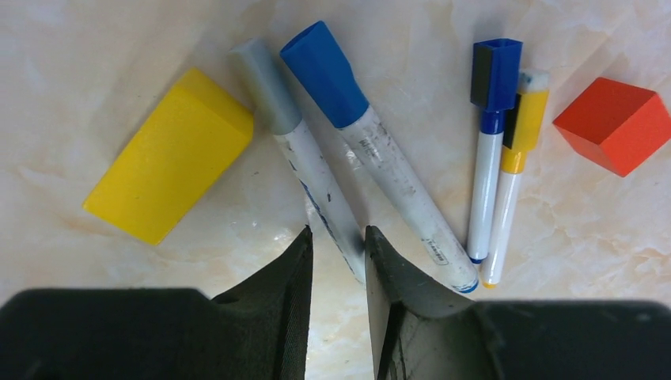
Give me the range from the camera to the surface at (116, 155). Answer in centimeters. 12.0 centimeters
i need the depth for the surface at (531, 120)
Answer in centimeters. 12.9 centimeters
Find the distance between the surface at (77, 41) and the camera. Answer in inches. 4.0 inches
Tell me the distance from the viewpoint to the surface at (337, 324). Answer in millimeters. 187 millimeters
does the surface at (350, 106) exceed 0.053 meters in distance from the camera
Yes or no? yes
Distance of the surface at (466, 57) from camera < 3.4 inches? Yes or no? no
